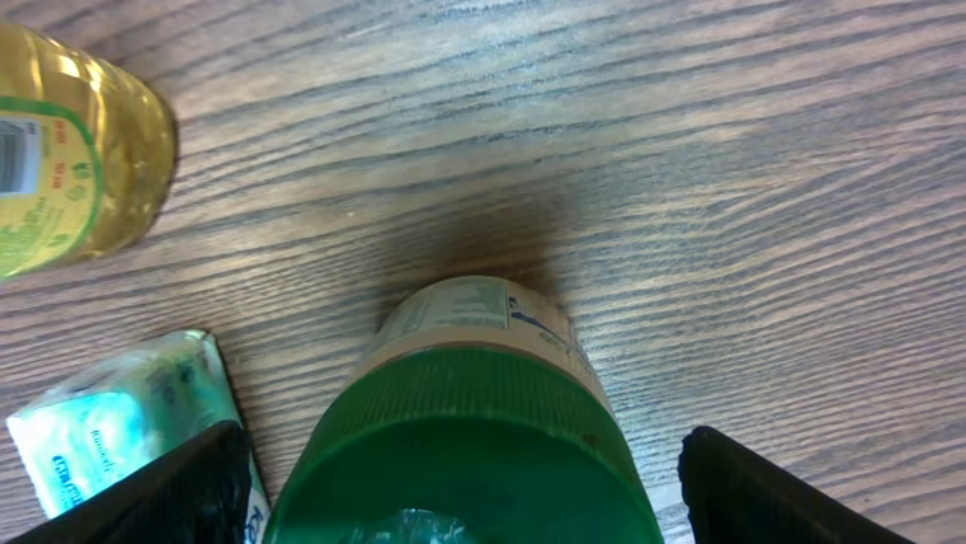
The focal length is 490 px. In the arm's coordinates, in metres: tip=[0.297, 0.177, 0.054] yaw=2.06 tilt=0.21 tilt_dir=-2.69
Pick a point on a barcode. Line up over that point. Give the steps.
Barcode: pixel (24, 186)
Going straight down, the gripper lands at: (477, 449)
Gap right in the picture ≈ -0.095 m
Gap up in the picture ≈ 0.049 m
Picture right, in the arm's axes = (cos(yaw), sin(yaw)) = (cos(2.06), sin(2.06)) = (-0.470, 0.883)
Picture up, in the arm's axes = (-sin(yaw), cos(yaw)) = (-0.883, -0.470)
Move = gap right × picture right + gap up × picture up = -0.095 × (-0.470, 0.883) + 0.049 × (-0.883, -0.470) = (0.001, -0.107) m
Target = tip + move = (0.297, 0.177) + (0.001, -0.107) = (0.298, 0.070) m
Length of the move = √(0.001² + (-0.107)²) = 0.107 m
Lined up before moving (within 0.02 m)? 0.107 ≥ 0.02, so no
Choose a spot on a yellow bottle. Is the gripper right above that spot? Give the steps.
Yellow bottle: pixel (85, 121)
Going straight down, the gripper lands at: (477, 449)
Gap right in the picture ≈ -0.092 m
Gap up in the picture ≈ 0.064 m
Picture right, in the arm's axes = (cos(yaw), sin(yaw)) = (cos(2.06), sin(2.06)) = (-0.470, 0.883)
Picture up, in the arm's axes = (-sin(yaw), cos(yaw)) = (-0.883, -0.470)
Move = gap right × picture right + gap up × picture up = -0.092 × (-0.470, 0.883) + 0.064 × (-0.883, -0.470) = (-0.013, -0.111) m
Target = tip + move = (0.297, 0.177) + (-0.013, -0.111) = (0.284, 0.066) m
Length of the move = √((-0.013)² + (-0.111)²) = 0.112 m
Lined up (within 0.02 m)? 0.112 ≥ 0.02, so no
